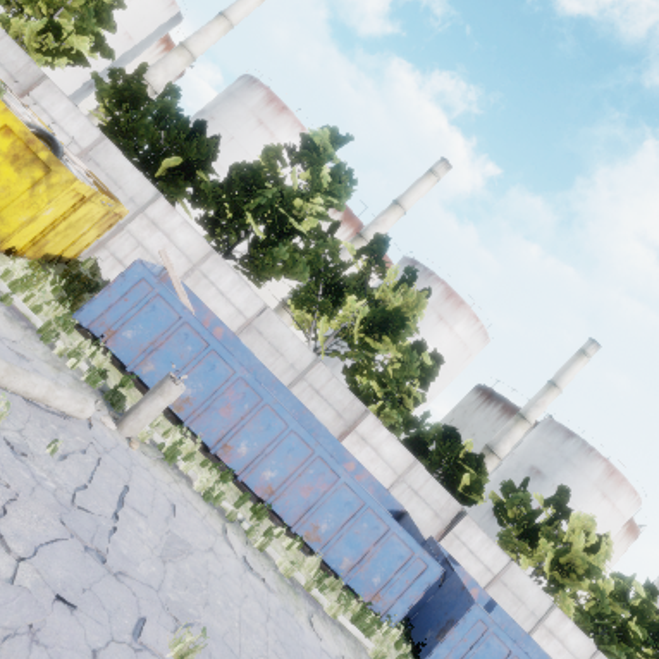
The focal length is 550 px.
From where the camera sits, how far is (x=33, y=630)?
6.19m

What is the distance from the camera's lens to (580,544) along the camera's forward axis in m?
25.9

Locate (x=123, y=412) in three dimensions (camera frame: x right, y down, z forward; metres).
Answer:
(-4.45, 1.73, 12.74)

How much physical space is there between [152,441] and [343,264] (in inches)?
560

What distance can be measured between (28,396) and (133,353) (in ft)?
16.4

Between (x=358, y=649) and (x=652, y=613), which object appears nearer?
(x=358, y=649)

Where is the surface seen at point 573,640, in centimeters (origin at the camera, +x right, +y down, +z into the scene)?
(1046, 1307, 2381)

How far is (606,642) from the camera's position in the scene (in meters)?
28.6

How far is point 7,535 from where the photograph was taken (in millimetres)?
6898

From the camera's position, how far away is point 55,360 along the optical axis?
11993mm

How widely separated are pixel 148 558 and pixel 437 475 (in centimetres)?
2105

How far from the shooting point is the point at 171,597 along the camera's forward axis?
867 cm

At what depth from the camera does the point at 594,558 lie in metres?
26.4

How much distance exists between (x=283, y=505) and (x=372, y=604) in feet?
11.3

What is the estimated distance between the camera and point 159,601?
27.5 ft

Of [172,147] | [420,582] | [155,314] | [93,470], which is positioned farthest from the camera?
[172,147]

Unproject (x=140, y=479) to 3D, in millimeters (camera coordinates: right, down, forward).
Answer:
(-3456, 2710, 10902)

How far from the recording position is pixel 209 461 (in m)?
14.1

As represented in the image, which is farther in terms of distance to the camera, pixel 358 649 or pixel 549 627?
pixel 549 627

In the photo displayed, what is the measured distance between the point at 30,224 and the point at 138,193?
7.33m

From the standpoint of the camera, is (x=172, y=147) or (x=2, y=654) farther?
(x=172, y=147)

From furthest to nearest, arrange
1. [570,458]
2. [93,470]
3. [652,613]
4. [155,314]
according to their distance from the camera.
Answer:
[570,458] → [652,613] → [155,314] → [93,470]

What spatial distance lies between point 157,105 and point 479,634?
2414 centimetres
